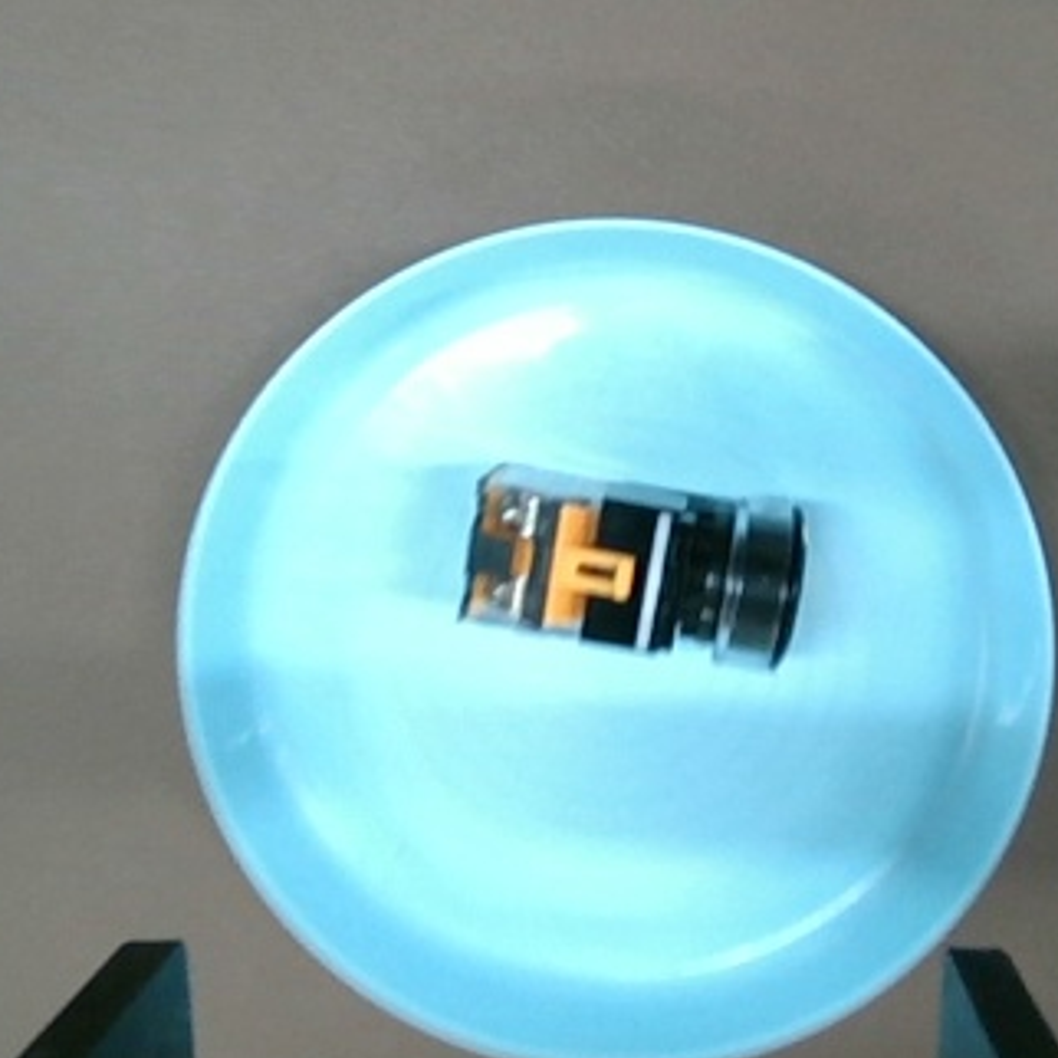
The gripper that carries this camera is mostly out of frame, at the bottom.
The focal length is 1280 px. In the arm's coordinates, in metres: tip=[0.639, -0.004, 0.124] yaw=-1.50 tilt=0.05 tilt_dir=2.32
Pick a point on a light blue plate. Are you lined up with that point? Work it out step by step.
Light blue plate: pixel (579, 852)
Where the gripper would land: (619, 748)
Error right in the picture: about -0.010 m
Error up in the picture: about -0.024 m
Picture right, in the arm's axes = (cos(yaw), sin(yaw)) = (cos(-1.50), sin(-1.50)) = (0.071, -0.997)
Picture up, in the arm's axes = (-sin(yaw), cos(yaw)) = (0.997, 0.071)
Move = error right * picture right + error up * picture up = -0.010 * (0.071, -0.997) + (-0.024) * (0.997, 0.071) = (-0.025, 0.008) m
Target = tip + move = (0.639, -0.004) + (-0.025, 0.008) = (0.614, 0.004) m
Distance to move = sqrt((-0.025)^2 + 0.008^2) = 0.026 m
Lined up (within 0.02 m)? 0.026 >= 0.02, so no
